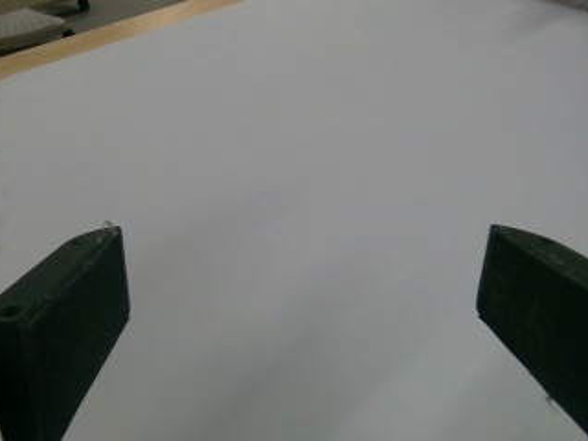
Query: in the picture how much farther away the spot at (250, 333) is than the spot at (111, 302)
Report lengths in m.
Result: That's about 0.088 m.
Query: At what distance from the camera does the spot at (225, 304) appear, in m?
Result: 0.178 m.
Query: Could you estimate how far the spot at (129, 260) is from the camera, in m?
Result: It's roughly 0.192 m from the lens.
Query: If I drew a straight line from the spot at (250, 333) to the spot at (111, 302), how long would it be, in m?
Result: Estimated: 0.095 m.
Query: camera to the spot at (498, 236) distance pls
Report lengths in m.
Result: The spot at (498, 236) sits about 0.093 m away.
